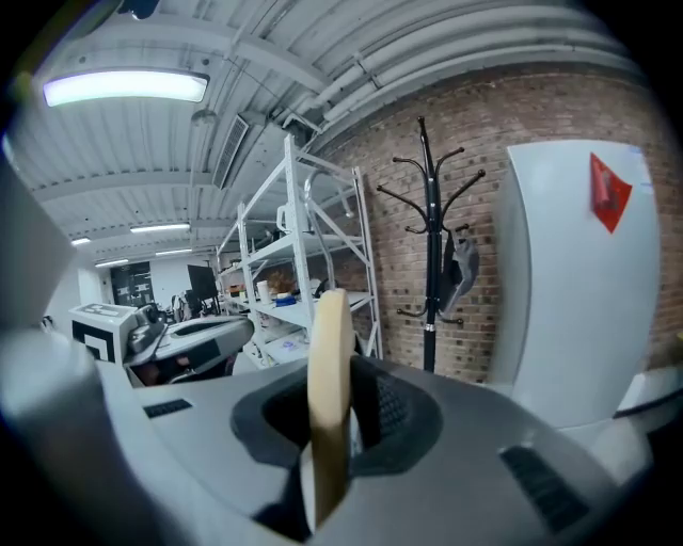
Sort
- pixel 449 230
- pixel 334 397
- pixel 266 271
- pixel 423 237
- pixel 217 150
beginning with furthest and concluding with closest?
pixel 266 271
pixel 217 150
pixel 423 237
pixel 449 230
pixel 334 397

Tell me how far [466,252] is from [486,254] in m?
0.48

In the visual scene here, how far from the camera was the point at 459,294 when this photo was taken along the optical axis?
47.6 centimetres

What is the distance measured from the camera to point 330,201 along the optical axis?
131.8 cm

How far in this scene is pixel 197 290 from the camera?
227.1 cm

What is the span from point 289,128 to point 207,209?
275.5 centimetres

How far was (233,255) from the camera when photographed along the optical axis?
2.75 m

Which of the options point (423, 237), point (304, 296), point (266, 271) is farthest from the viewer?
point (266, 271)

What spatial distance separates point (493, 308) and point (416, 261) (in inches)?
22.19

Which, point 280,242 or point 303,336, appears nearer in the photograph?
point 280,242

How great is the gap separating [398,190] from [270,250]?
93.6 cm

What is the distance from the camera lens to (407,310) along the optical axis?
3.643ft

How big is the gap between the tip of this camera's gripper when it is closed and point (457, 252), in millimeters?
561

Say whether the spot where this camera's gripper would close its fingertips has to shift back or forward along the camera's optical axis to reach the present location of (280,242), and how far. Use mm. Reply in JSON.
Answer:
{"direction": "forward", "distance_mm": 708}

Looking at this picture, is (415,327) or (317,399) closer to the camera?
(317,399)

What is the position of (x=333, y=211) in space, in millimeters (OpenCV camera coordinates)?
(-97, -587, 1419)

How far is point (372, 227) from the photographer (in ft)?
3.91

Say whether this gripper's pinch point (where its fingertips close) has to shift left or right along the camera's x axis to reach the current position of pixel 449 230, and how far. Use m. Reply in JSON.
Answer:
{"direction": "right", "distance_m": 0.390}

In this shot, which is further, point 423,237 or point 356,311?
point 356,311

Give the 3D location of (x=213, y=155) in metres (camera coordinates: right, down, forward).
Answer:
(-1.610, -1.495, 1.395)

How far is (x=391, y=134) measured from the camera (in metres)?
0.95

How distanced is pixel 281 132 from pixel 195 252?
4.86 metres

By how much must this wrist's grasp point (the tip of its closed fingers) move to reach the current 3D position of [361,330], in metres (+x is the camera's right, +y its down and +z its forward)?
(0.162, 0.439, 1.305)

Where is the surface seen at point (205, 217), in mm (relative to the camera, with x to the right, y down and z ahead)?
(-3147, -1335, 2888)

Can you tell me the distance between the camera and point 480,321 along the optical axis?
79.6 centimetres

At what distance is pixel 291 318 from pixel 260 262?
3.115 feet

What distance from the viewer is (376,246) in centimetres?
120.3
